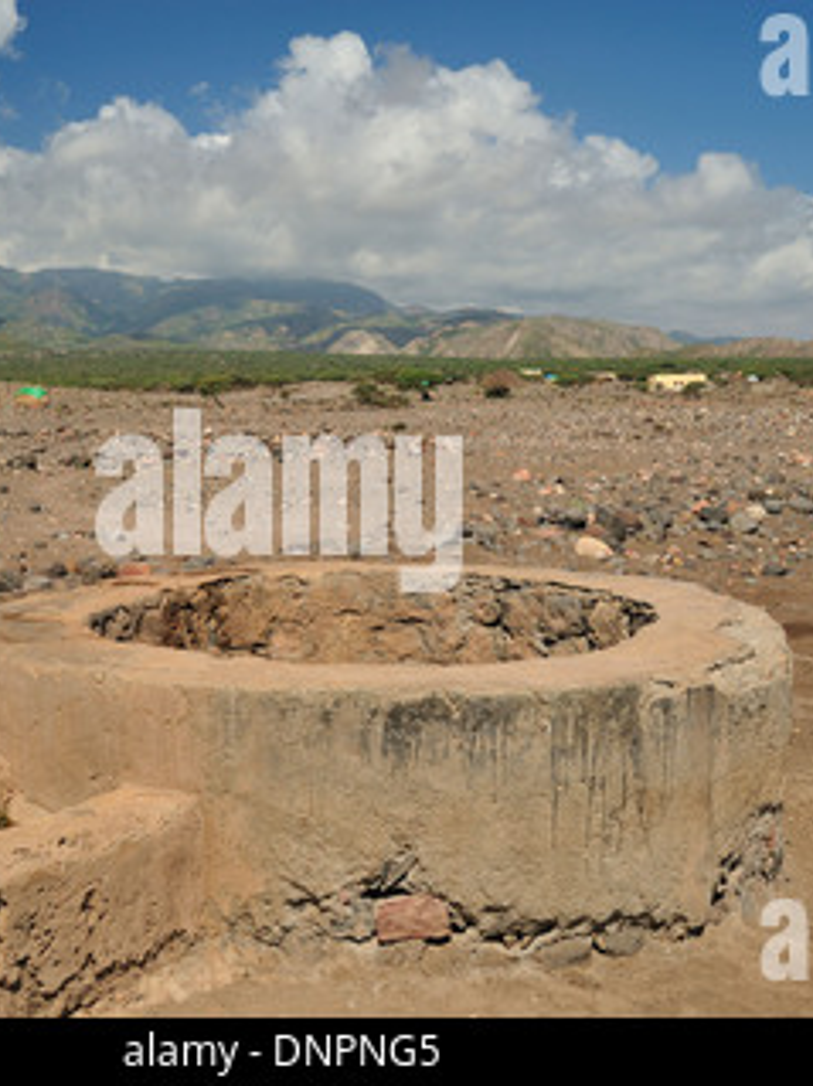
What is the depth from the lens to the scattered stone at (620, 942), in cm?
410.5
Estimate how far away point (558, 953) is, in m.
4.066
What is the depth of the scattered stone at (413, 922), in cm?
404.7
